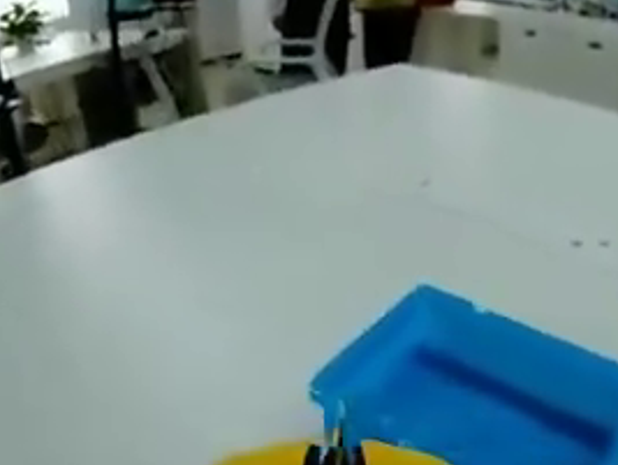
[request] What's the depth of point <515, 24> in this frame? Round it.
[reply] 2.32m
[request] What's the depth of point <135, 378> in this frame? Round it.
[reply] 0.33m
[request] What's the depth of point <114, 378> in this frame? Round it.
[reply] 0.33m
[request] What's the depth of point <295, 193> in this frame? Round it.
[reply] 0.57m
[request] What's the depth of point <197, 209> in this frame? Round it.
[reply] 0.55m
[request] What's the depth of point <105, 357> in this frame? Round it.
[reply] 0.35m
